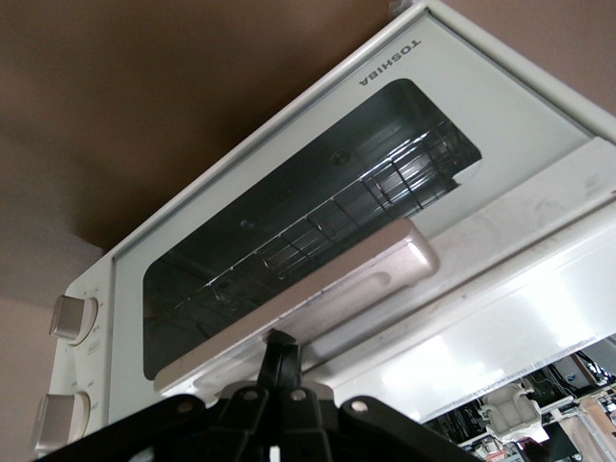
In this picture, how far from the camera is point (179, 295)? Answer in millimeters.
About 265 millimeters.

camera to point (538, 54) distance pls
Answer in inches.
About 13.1 inches.

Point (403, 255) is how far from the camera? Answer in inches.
About 5.4 inches.

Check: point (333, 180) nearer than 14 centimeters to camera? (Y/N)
N.

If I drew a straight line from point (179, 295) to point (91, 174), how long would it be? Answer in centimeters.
About 11.9 centimeters.

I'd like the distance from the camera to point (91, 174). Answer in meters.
About 0.284 meters.

